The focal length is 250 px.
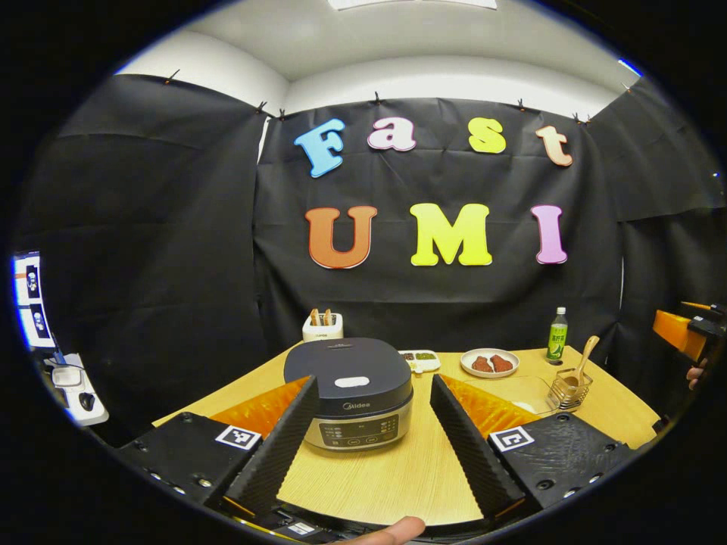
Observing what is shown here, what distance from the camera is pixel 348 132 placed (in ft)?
3.273

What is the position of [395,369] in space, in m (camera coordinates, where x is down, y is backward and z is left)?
(0.176, -0.354, -0.049)

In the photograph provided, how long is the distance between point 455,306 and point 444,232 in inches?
13.81

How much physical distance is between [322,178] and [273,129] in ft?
1.717

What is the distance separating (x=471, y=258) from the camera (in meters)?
0.908

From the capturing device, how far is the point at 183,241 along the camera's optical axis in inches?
30.03

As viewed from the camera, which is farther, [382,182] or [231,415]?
[382,182]

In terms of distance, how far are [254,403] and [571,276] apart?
1182mm

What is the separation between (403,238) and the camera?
958 mm

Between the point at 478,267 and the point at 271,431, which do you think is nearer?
the point at 271,431

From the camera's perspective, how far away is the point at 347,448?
0.297m

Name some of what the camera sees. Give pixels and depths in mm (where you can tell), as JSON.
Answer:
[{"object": "small divided tray", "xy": [419, 357], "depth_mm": 746}, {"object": "dark-lidded rice cooker", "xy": [348, 393], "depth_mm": 289}, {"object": "green bottle", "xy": [557, 334], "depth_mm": 537}, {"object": "toaster", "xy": [322, 325]}, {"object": "holder", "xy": [569, 388], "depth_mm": 299}]

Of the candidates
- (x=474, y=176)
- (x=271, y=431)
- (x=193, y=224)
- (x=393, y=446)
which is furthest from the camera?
(x=474, y=176)

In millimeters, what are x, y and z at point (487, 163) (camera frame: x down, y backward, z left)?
(-570, -884, -548)

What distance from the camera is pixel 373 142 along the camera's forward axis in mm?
974

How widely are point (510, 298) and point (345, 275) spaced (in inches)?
27.38

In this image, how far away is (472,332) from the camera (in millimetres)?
901

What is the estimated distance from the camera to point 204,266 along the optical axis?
849 millimetres
